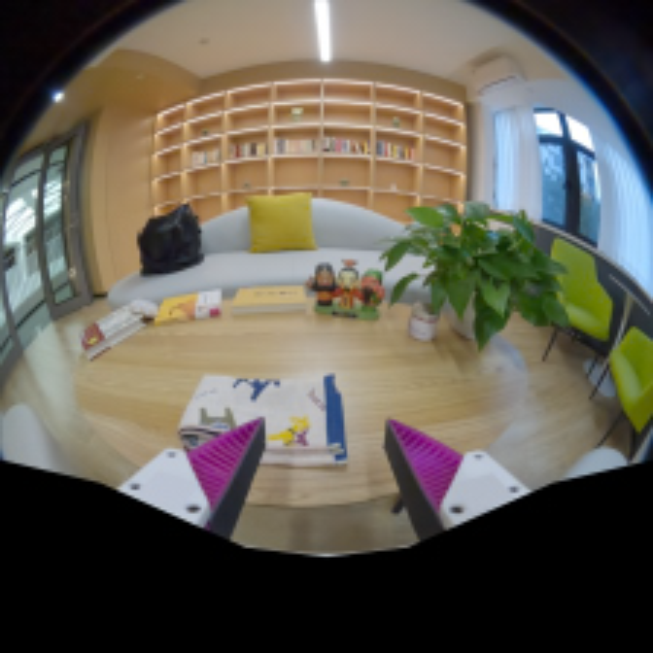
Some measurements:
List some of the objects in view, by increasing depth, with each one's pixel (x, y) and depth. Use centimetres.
- colorful cartoon figurine: [295, 432], 33.6 cm
- folded white printed cloth: [304, 418], 35.6 cm
- green potted plant: [479, 257], 40.8 cm
- small white jar: [421, 322], 56.2 cm
- colorful cartoon figurine: [371, 284], 63.6 cm
- colorful cartoon figurine: [325, 281], 65.3 cm
- yellow book: [202, 304], 67.1 cm
- colorful cartoon figurine: [348, 295], 67.4 cm
- yellow book: [278, 298], 69.8 cm
- black backpack: [170, 243], 107.1 cm
- yellow pillow: [278, 223], 141.9 cm
- light gray sofa: [342, 231], 155.8 cm
- wooden bookshelf: [389, 150], 240.4 cm

